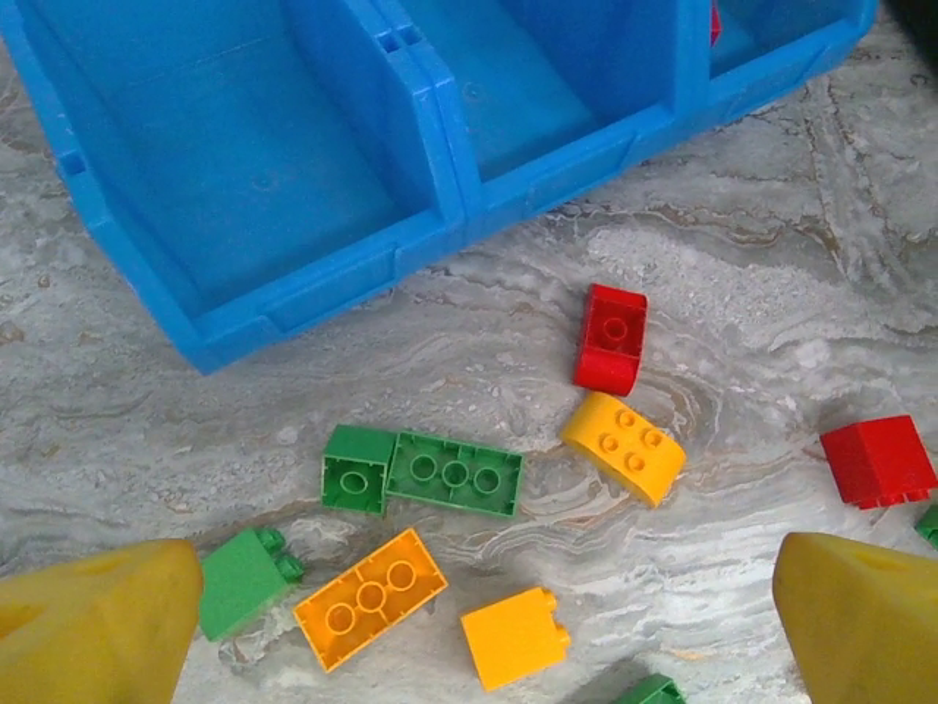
If the upside-down orange brick at pixel column 370, row 596 were pushed sideways until it fit snugly against the orange block at pixel column 513, row 638, which way would it travel in the photo, right or left?
=> Right
Cutting the photo along a vertical line between the orange block at pixel column 513, row 638 and the upside-down orange brick at pixel column 370, row 596, which half, left or right, would the upside-down orange brick at pixel column 370, row 596 end up in?
=> Left
